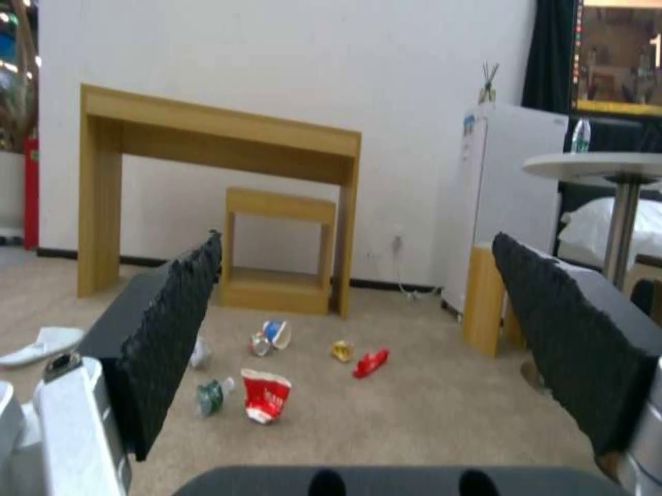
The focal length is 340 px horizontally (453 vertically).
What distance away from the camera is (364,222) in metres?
2.40

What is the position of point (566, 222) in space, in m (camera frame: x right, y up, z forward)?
(1.805, 0.137, 2.522)

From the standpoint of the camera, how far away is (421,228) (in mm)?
2467

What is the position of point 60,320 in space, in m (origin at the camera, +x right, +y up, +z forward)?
(-1.103, -0.227, 1.349)

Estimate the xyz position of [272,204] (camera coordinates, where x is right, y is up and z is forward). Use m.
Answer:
(-0.300, 0.163, 1.706)

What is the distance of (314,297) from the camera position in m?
1.79

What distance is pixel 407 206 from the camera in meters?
2.44

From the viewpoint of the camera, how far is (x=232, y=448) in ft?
2.78

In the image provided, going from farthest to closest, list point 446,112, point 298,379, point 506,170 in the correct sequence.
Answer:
1. point 446,112
2. point 506,170
3. point 298,379

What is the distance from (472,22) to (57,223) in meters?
2.98

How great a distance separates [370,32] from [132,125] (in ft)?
5.12

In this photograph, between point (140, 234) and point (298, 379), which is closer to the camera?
point (298, 379)

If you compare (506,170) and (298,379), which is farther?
(506,170)

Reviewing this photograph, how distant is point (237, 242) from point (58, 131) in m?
1.18

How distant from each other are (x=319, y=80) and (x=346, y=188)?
0.75 meters

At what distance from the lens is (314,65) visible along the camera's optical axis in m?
2.25

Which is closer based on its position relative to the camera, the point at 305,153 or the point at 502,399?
the point at 502,399

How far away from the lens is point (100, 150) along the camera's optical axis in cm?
164.9

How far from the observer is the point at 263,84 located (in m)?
2.21

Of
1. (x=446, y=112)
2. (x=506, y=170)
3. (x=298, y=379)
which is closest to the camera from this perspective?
(x=298, y=379)

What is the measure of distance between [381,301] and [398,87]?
3.739ft

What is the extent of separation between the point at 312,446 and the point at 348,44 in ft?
6.57

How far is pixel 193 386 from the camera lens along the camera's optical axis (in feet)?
3.50
